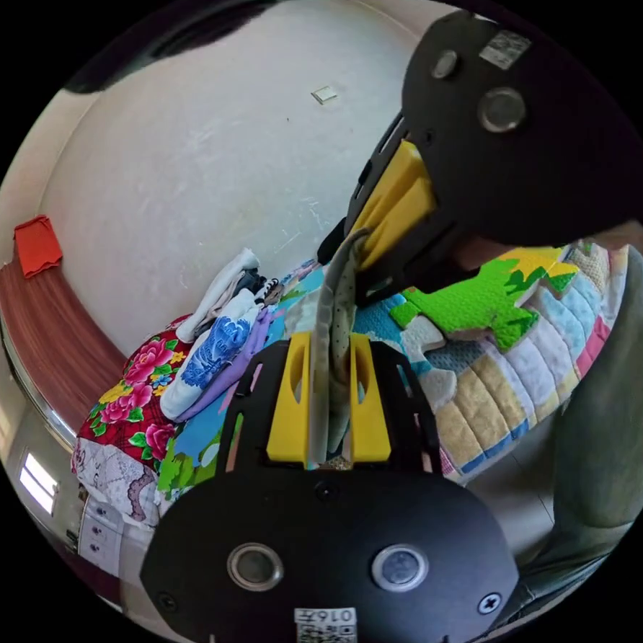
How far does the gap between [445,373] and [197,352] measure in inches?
22.06

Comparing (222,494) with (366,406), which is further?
(366,406)

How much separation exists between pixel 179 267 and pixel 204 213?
39.4 cm

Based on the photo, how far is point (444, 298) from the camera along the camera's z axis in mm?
222

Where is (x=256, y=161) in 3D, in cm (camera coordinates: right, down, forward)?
(-39.4, -94.5, 95.1)

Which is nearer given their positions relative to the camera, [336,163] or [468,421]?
[468,421]

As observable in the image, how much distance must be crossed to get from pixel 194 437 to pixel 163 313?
119.4cm

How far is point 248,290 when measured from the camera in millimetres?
763

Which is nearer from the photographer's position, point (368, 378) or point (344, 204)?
point (368, 378)

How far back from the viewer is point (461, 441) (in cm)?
15.1

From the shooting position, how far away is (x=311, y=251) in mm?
1244

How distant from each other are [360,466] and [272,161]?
1383 mm

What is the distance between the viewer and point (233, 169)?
3.120 feet

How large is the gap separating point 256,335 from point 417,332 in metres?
0.505

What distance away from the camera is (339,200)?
1126 mm

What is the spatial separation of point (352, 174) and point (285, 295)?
2.852 feet

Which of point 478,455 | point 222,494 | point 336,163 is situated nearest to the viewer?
point 222,494

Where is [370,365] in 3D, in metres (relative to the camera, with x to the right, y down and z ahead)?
(0.023, 0.020, 0.092)

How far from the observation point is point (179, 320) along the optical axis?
1145 mm

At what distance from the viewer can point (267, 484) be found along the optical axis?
0.045 meters

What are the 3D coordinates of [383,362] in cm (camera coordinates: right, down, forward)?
(3.0, 1.9, 9.3)

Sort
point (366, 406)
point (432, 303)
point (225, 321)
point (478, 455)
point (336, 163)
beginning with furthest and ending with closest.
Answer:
point (336, 163), point (225, 321), point (432, 303), point (478, 455), point (366, 406)

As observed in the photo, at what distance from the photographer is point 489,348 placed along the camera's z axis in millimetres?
163
